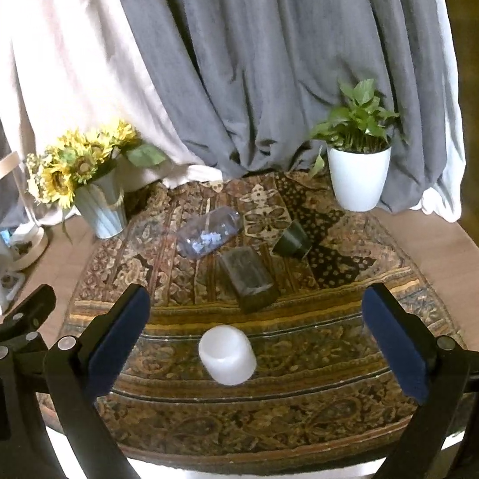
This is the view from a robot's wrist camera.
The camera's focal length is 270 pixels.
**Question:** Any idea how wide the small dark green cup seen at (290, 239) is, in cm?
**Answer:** Close to 5.8cm.

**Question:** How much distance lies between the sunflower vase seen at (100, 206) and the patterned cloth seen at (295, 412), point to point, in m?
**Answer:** Around 0.564m.

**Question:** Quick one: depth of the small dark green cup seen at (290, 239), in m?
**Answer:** 0.460m or so.

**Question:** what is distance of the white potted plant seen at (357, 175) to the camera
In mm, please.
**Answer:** The camera is 513mm from the white potted plant seen at (357, 175).

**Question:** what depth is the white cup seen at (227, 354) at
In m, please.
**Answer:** Roughly 0.282m.

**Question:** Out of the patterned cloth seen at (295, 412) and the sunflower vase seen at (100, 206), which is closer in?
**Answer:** The patterned cloth is closest.

